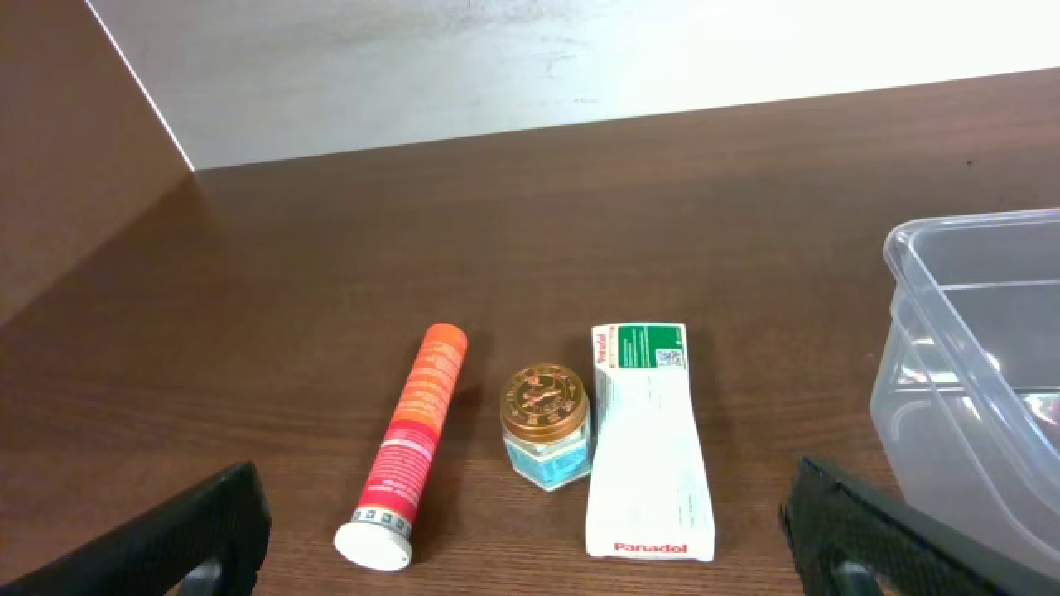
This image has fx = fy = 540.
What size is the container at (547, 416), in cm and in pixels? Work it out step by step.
Real span ≈ 6.1 cm
Opposite edges: (538, 365), (556, 489)
Span in pixels = √((556 − 538)² + (489 − 365)²) = 125 px
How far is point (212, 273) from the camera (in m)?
0.482
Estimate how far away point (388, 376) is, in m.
0.342
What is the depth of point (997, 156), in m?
0.415
